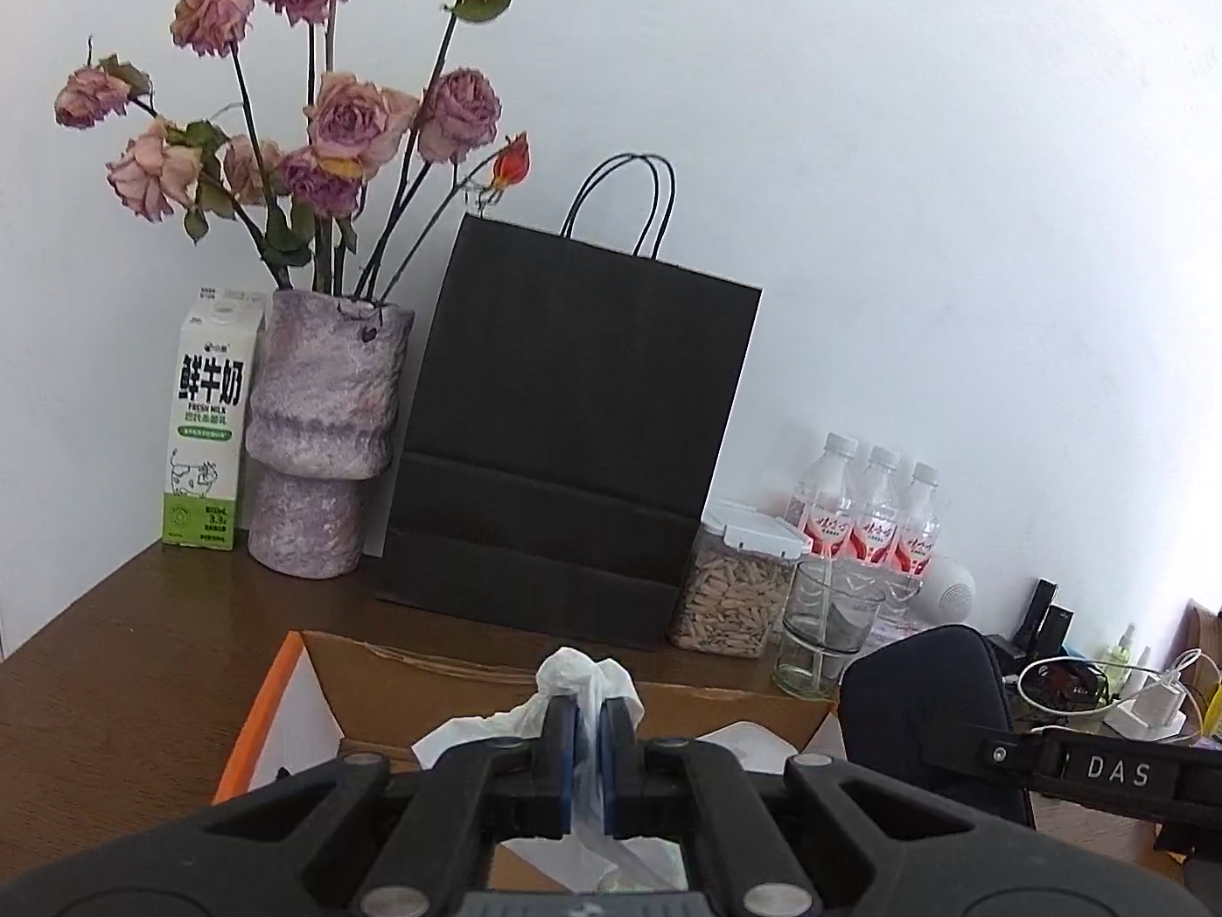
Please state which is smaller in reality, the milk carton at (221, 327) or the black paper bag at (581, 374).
the milk carton
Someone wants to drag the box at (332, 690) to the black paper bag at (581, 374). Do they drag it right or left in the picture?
right
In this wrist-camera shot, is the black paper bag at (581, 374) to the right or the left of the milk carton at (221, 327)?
right
